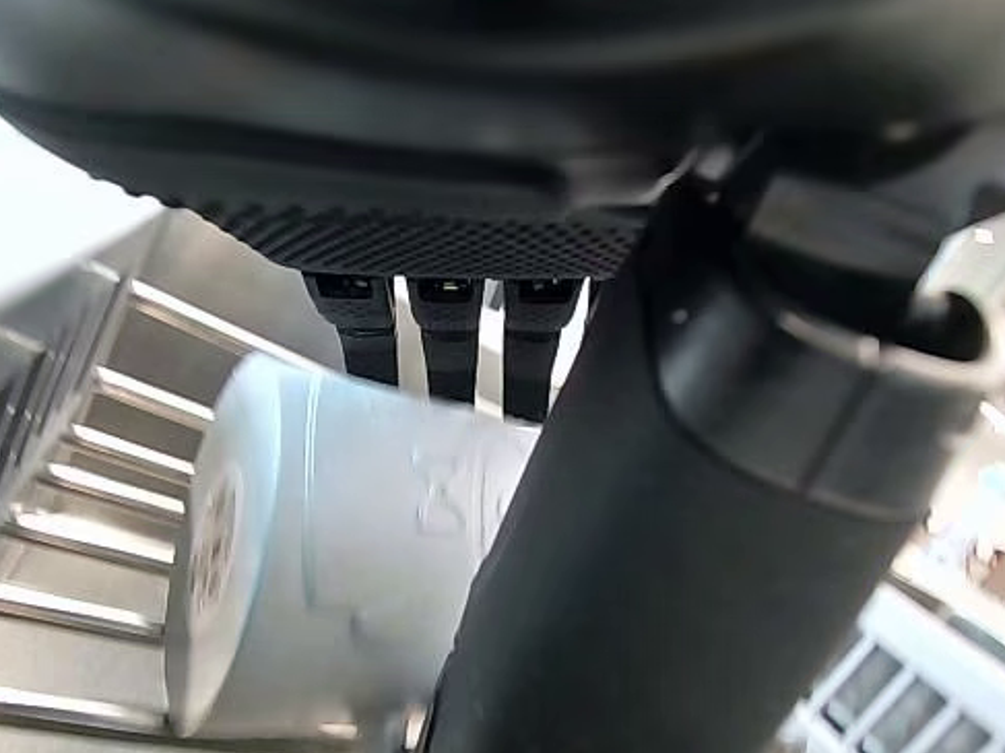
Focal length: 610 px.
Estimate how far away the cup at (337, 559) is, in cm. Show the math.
True span ≈ 5.5 cm
Edge pixels: (293, 733), (382, 389)
Span in pixels = √((382 - 293)² + (733 - 389)²) = 355 px
Depth = focal length × true span / span in pixels = 610 × 5.5 / 355 = 9.5 cm
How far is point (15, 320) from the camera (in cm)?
15.6
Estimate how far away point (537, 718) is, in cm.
6.2
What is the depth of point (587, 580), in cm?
5.5
